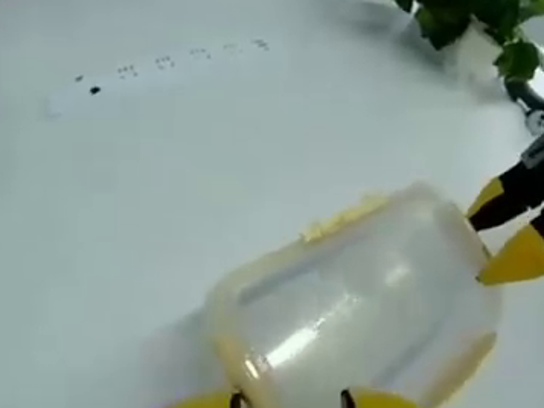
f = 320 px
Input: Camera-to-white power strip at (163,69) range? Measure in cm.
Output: 31.1
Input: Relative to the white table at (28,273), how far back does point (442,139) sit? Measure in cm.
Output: 19.8
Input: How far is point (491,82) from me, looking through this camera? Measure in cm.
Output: 58.9
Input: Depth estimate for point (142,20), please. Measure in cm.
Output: 36.3
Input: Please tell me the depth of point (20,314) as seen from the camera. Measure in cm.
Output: 15.8
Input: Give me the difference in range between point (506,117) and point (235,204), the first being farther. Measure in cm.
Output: 26.4
